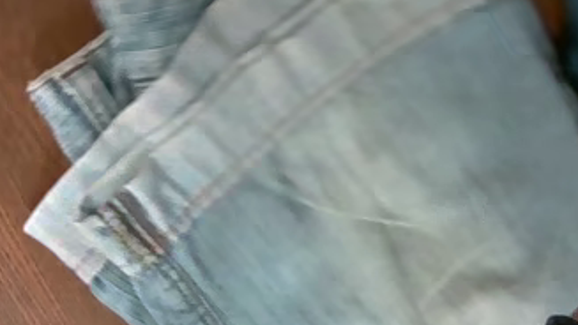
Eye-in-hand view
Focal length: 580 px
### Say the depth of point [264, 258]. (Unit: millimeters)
approx. 259 mm

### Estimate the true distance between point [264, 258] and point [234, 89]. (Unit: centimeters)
approx. 7.8 cm

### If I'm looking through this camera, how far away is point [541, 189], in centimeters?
approx. 30.1 cm

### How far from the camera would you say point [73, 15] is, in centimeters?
approx. 22.4 cm

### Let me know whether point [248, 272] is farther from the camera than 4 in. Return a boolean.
true

